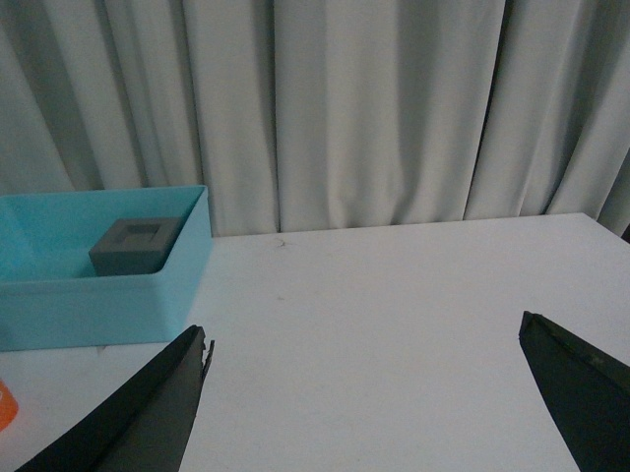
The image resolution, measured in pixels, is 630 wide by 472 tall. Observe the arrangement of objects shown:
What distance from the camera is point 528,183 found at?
664 mm

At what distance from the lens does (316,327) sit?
1.574 feet

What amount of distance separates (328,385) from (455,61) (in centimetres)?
45.4

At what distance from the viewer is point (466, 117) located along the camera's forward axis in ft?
1.906

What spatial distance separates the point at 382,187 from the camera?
0.648 meters

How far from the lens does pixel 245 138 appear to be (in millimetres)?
575

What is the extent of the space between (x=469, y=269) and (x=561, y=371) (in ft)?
1.694

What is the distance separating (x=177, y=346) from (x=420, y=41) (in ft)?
1.845

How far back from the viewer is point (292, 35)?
0.489 m

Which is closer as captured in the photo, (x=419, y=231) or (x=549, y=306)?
(x=549, y=306)

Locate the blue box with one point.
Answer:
(97,296)

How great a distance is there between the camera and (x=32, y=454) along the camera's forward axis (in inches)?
13.75

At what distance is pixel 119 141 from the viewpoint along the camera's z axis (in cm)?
57.1

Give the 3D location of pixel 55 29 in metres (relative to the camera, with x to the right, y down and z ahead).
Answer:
(-0.321, -0.262, 0.480)

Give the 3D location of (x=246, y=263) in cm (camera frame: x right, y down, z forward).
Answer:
(-10.6, 3.4, 60.3)

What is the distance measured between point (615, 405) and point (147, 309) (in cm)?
43.3

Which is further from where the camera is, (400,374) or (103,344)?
(103,344)

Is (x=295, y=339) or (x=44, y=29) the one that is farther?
(x=44, y=29)
